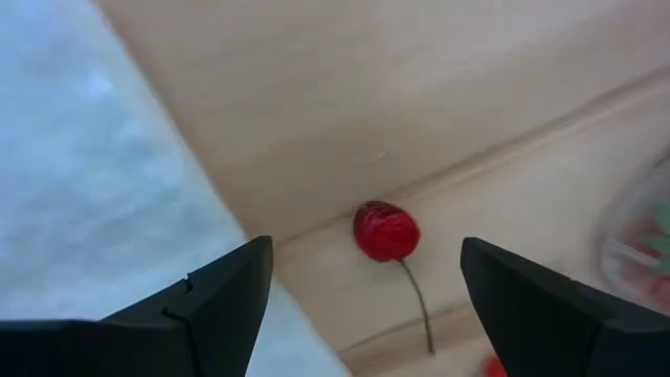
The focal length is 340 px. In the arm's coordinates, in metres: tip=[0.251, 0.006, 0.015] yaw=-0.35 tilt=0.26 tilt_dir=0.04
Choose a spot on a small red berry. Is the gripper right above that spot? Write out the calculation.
Small red berry: pixel (386, 230)
Where the gripper would land: (363, 243)
Offset right in the picture: about 0.008 m
Offset up in the picture: about 0.005 m
Picture right, in the arm's axes = (cos(yaw), sin(yaw)) = (cos(-0.35), sin(-0.35)) = (0.939, -0.343)
Picture up, in the arm's axes = (-sin(yaw), cos(yaw)) = (0.343, 0.939)
Move = offset right * picture right + offset up * picture up = 0.008 * (0.939, -0.343) + 0.005 * (0.343, 0.939) = (0.009, 0.002) m
Goal = tip + move = (0.251, 0.006) + (0.009, 0.002) = (0.260, 0.008) m
Distance to move = sqrt(0.009^2 + 0.002^2) = 0.009 m
Lined up (within 0.02 m)? 0.009 < 0.02, so yes
